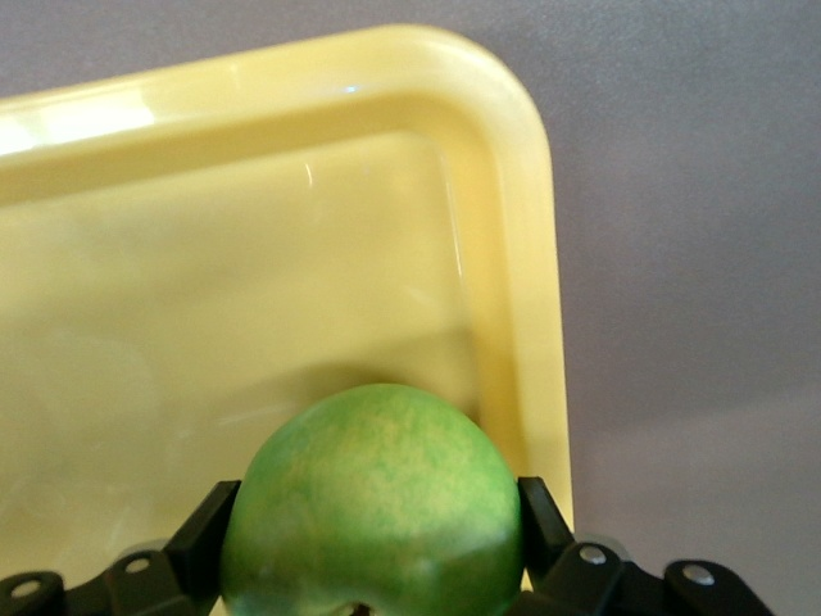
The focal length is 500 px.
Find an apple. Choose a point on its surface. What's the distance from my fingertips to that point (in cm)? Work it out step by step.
Where the fingertips would meet: pixel (380, 490), depth ~ 16.4 cm
Apple: pixel (377, 503), depth ~ 10.9 cm
Forward = object depth - fingertip depth = 10.9 - 16.4 = -5.5 cm
Right of the fingertips ~ 0.3 cm
Down from the fingertips ~ -1.7 cm
Straight-line distance = sqrt(forward**2 + right**2 + down**2) = sqrt((-5.5)**2 + 0.3**2 + (-1.7)**2) = 5.8 cm
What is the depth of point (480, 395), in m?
0.17
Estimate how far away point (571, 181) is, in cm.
15.5
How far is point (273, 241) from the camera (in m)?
0.15
